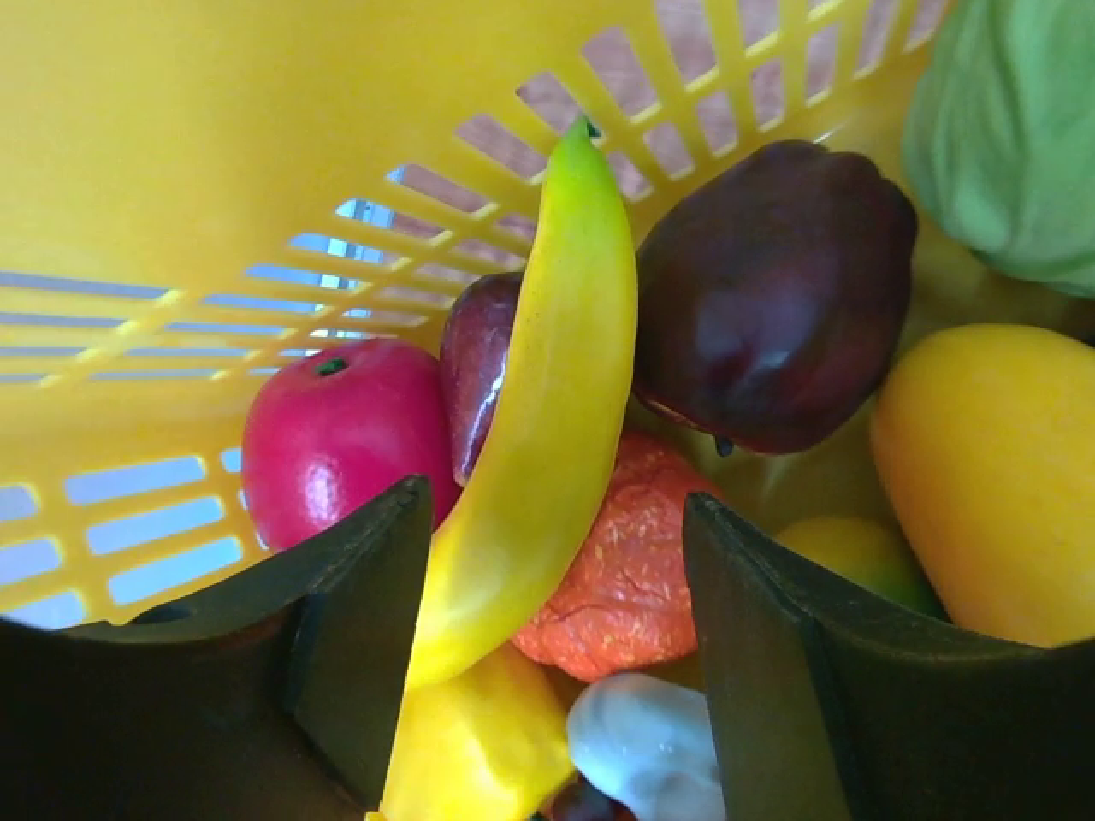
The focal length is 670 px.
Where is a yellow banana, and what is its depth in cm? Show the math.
Pixel: (507, 543)
Edges: (474, 661), (618, 190)
Apparent span = √((618 - 474)² + (661 - 190)²) = 493 px
Real span ≈ 11.7 cm
Depth = focal length · real span / apparent span = 670 · 11.7 / 493 = 15.9 cm
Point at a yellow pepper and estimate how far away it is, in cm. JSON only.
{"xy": [481, 753], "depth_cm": 19.3}
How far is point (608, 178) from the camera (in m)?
0.150
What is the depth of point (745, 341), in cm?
15.2
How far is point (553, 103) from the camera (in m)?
0.143
